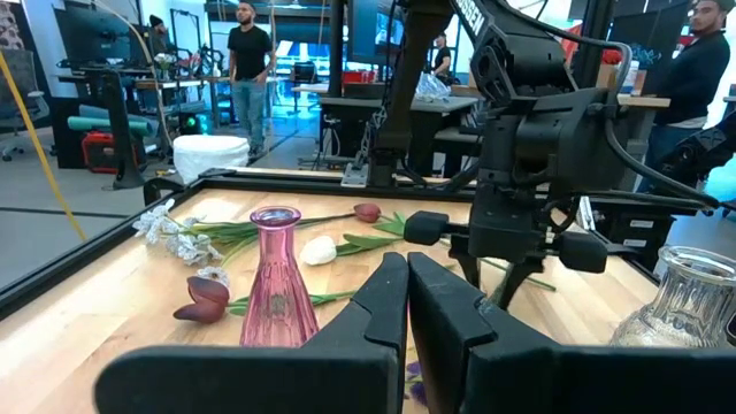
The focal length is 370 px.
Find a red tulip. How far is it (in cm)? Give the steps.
Position in the image: (208, 292)
Endpoints: (196, 321), (210, 281)
Apparent size = √((210 − 196)² + (321 − 281)²) = 42 px
Physical size ≈ 3.9 cm
Distance = focal length × physical size ÷ apparent size = 370 × 3.9 ÷ 42 = 34.4 cm
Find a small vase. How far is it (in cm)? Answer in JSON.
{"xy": [280, 323], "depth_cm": 24.1}
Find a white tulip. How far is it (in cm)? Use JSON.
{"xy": [317, 253], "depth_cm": 47.8}
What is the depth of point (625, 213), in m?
0.737
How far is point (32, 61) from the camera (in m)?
4.532
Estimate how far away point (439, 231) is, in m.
0.382
